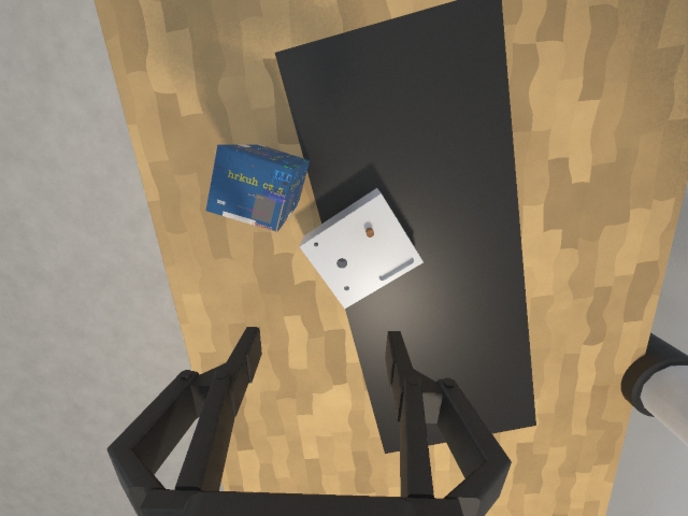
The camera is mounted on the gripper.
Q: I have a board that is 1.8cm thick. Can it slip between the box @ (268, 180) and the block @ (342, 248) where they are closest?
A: yes
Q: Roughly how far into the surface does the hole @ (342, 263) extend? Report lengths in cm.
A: around 2.0cm
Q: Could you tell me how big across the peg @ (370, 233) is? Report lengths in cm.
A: around 0.8cm
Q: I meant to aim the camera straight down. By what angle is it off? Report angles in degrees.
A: around 19°
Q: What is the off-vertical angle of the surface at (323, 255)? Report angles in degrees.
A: around 90°
